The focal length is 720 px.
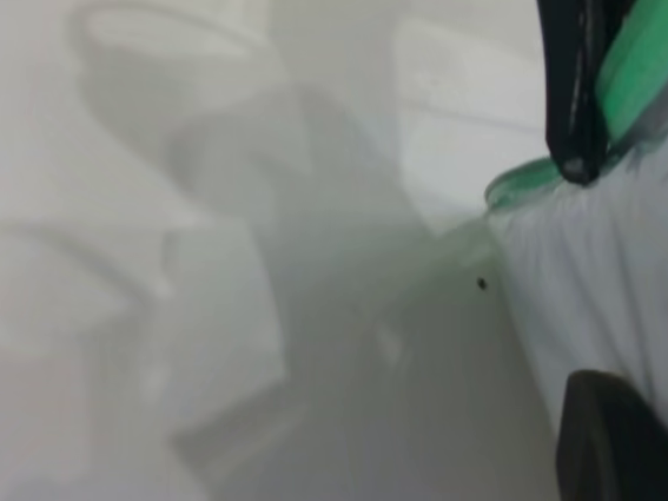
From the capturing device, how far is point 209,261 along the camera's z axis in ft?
0.809

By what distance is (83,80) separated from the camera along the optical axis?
0.268 metres

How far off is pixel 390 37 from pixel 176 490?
0.813ft

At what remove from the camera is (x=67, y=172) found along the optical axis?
0.243 m

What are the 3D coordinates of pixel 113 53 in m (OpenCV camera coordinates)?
(-0.084, -0.076, 0.282)

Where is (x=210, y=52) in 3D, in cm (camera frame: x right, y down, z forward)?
(-5.1, -8.3, 30.4)

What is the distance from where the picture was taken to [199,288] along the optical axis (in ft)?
0.782

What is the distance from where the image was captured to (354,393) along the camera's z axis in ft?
0.785

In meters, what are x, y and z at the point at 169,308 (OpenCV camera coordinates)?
(-0.052, 0.018, 0.228)

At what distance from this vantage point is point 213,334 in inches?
9.08

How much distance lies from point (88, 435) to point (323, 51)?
0.207m

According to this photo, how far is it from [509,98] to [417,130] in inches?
2.79

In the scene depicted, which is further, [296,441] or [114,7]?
[114,7]

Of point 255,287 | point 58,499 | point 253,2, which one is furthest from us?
point 253,2

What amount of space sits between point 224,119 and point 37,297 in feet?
0.349

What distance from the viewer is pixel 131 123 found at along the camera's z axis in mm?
265

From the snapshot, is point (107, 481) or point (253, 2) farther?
point (253, 2)

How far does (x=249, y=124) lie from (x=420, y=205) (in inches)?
3.09

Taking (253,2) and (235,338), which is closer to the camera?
(235,338)

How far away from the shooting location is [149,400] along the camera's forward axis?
207 mm

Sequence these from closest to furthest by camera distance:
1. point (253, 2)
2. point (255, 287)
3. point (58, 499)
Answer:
point (58, 499)
point (255, 287)
point (253, 2)

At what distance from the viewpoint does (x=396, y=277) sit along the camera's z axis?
0.278 meters

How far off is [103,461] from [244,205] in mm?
106
